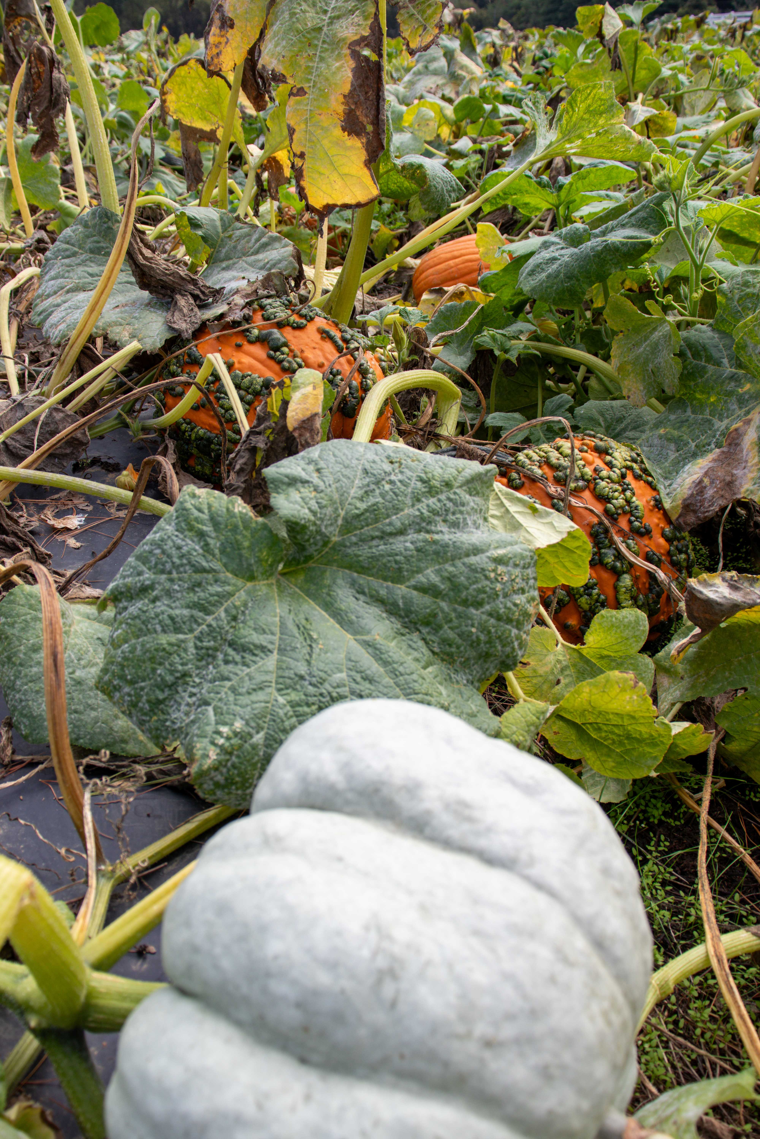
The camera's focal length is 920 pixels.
The withered leaf at (x=42, y=97) is at a depth of 1013 mm.
From where the picture was taken, the spot at (x=228, y=360) is about 953 mm away.
Of the warty orange pumpkin at (x=262, y=372) and the large green leaf at (x=315, y=604), the one sitting further away is the warty orange pumpkin.
Seen from the camera, the thick vine stem at (x=108, y=270) lies at a depth of 900 mm.
Of the yellowing leaf at (x=610, y=727) and the yellow stem at (x=13, y=154), the one nearer the lens is the yellowing leaf.
Between the spot at (x=644, y=595) and the spot at (x=461, y=963), the one that lies farther from the camera is the spot at (x=644, y=595).
In this image, the depth of the spot at (x=668, y=929) is roughly 652 mm.
